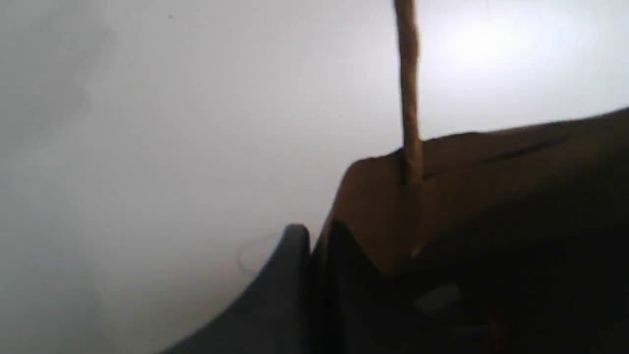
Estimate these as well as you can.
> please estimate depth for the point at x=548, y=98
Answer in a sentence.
From the lens, the point at x=548, y=98 is about 42.1 cm away.
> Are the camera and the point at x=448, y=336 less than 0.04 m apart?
No
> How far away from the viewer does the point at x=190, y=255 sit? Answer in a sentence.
The camera is separated from the point at x=190, y=255 by 27.1 cm.
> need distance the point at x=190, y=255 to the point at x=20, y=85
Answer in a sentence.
A straight line from the point at x=190, y=255 to the point at x=20, y=85 would be 13.0 cm long.
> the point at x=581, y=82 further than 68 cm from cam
No
